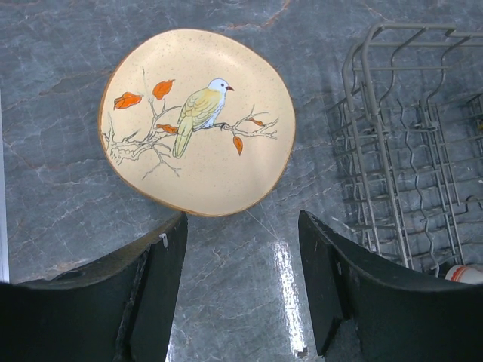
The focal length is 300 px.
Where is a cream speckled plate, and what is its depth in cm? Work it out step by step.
Pixel: (197, 120)
Edges: (108, 80), (286, 162)
Apparent span = √((286 − 108)² + (162 − 80)²) = 196 px
Physical span ≈ 19.7 cm
Depth = focal length × physical span / apparent span = 300 × 19.7 / 196 = 30.2 cm
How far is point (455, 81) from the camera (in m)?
0.450
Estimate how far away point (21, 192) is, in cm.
29.0
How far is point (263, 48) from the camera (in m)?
0.376
